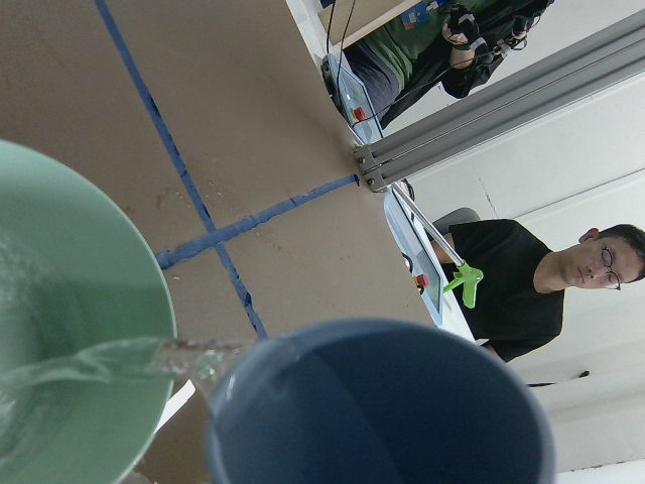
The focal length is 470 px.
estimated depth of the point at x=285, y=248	391 millimeters
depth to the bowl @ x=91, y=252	188 millimeters
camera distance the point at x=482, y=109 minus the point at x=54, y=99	342 millimeters
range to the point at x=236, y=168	368 millimeters
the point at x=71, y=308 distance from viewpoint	191 millimeters
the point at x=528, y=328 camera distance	1524 millimeters
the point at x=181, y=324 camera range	256 millimeters
